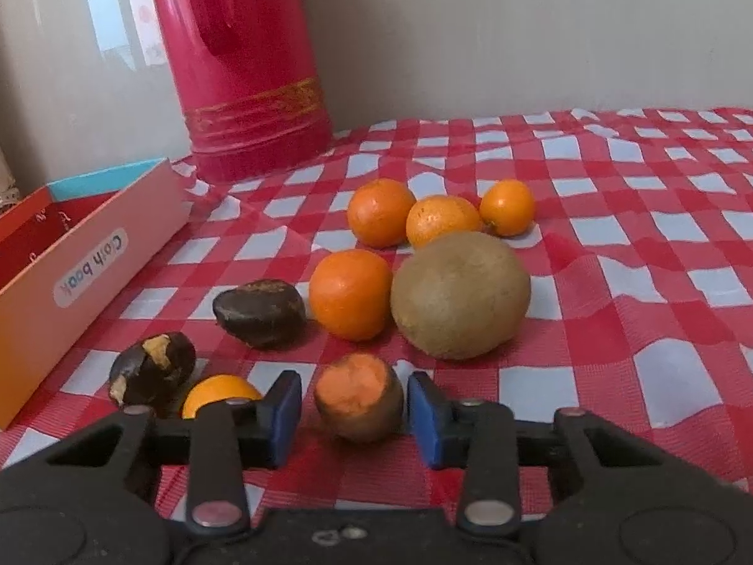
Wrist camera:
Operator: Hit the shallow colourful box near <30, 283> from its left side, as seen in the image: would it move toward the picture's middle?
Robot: yes
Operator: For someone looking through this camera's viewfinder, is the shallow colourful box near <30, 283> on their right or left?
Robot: left
